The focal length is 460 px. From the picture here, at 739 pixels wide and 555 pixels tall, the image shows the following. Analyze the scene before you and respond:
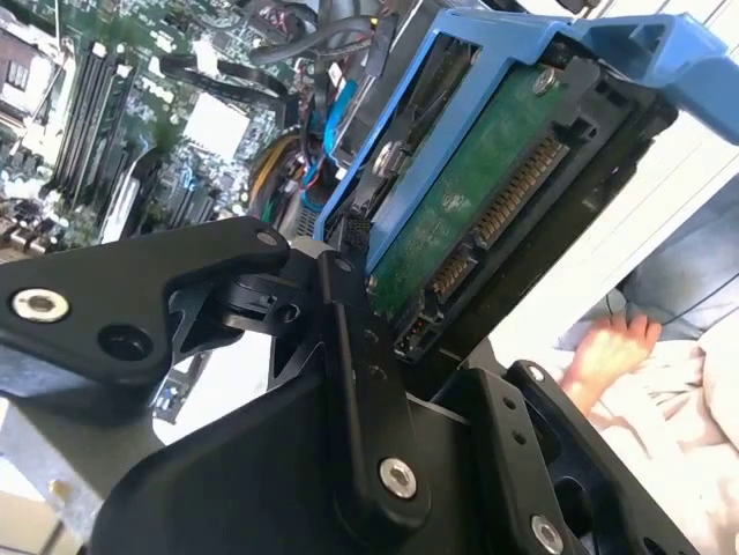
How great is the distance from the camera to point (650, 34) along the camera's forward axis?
7.9 centimetres

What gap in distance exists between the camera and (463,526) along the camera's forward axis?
0.07m

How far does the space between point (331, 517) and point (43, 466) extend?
0.04 m

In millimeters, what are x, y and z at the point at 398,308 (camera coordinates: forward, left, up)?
(116, -8, -8)

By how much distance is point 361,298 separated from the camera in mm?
104

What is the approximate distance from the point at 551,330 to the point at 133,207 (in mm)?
464

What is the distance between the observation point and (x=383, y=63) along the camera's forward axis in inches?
7.61

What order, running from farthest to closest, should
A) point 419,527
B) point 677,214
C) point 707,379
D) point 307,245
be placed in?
point 707,379
point 677,214
point 307,245
point 419,527

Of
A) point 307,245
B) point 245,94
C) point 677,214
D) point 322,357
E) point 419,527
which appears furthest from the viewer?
point 677,214

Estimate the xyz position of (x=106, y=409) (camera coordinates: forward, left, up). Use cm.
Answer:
(6.3, 3.7, -1.9)

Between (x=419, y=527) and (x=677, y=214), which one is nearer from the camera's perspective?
(x=419, y=527)

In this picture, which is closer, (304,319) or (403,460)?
(403,460)

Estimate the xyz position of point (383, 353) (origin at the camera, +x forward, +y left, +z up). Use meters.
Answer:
(0.089, -0.003, -0.015)

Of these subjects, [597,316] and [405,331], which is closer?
[405,331]

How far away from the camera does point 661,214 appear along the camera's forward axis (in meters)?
0.47

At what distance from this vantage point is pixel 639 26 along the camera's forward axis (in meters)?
0.08

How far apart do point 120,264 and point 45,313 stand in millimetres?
17

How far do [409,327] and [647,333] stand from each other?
735mm

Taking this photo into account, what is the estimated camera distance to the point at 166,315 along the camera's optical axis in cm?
7.4

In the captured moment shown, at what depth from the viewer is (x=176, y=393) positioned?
434mm

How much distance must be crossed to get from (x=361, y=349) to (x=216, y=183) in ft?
1.25

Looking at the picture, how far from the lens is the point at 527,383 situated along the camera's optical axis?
11.5cm

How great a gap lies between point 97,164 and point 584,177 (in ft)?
1.41
